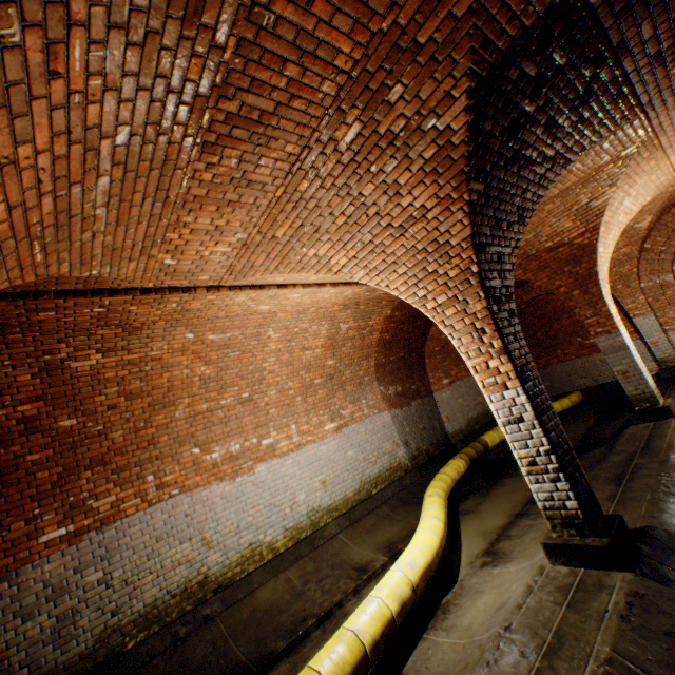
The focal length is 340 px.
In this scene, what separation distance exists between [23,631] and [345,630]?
4.18 m

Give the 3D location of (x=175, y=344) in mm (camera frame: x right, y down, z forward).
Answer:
(-2612, 111, 5445)

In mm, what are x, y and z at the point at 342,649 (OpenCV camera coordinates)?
(43, 2855, 3092)

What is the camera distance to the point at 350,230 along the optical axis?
149 inches

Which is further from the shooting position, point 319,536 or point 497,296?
point 319,536

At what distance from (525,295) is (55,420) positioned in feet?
45.1

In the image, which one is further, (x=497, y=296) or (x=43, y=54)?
(x=497, y=296)

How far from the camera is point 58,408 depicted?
15.7 feet

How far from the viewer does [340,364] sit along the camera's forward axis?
8383mm

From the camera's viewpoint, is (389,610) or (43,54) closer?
(43,54)

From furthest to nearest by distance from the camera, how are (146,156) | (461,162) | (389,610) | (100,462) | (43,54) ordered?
(100,462) > (389,610) > (461,162) > (146,156) > (43,54)

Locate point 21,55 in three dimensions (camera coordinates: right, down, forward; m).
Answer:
(-1.27, -1.13, 1.36)

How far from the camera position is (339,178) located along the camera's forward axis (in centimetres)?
323

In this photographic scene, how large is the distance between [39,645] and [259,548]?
2.99m

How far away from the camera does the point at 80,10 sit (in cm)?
140

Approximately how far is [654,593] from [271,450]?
5706 mm

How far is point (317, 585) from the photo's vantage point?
562cm

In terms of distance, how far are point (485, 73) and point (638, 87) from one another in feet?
7.80

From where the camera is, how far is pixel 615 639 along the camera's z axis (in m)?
2.46

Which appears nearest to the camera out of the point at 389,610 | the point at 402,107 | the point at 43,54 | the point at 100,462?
the point at 43,54

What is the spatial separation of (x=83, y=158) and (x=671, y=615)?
5.27 metres

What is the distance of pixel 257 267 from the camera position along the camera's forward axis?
4367 millimetres

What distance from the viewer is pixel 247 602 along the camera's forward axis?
213 inches
